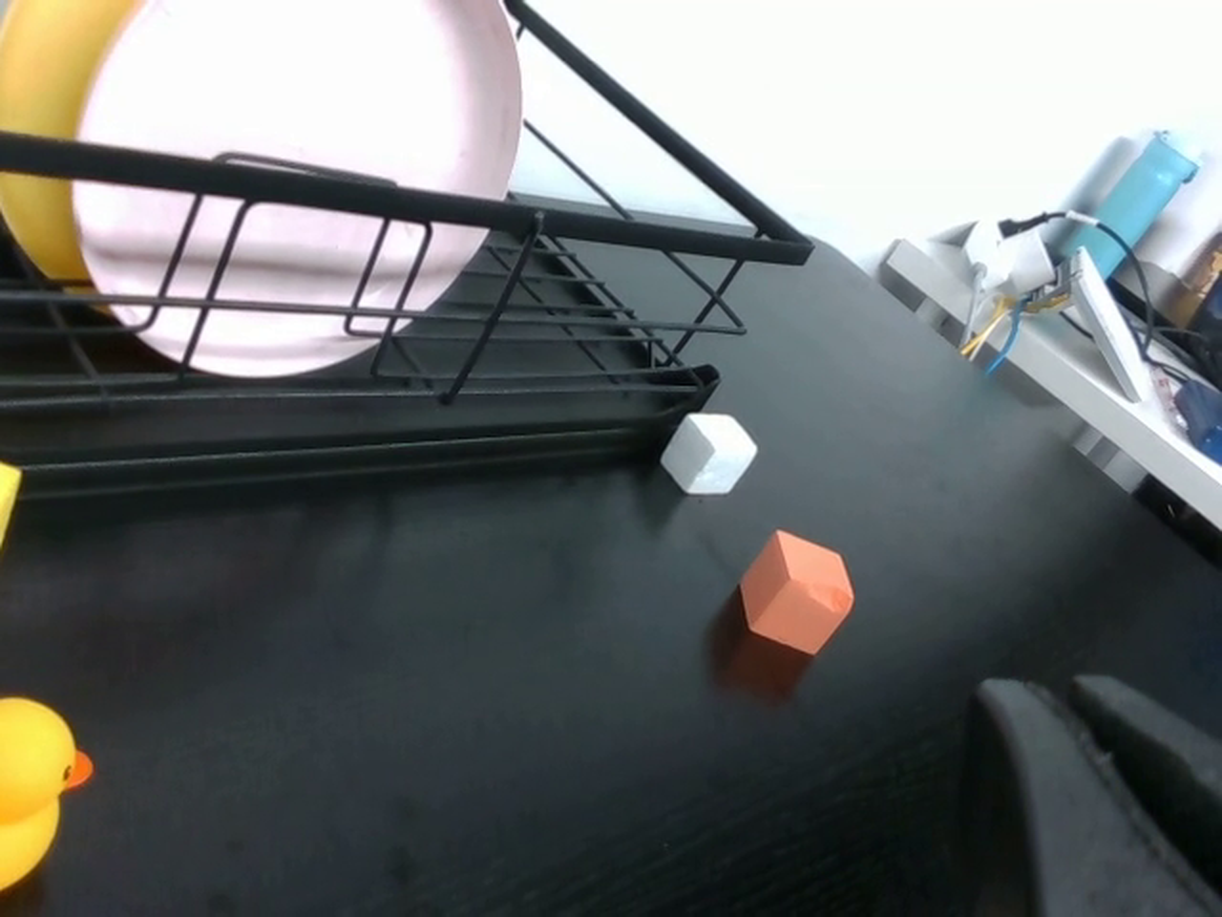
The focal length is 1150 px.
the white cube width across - 4 cm
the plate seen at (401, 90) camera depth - 48 cm
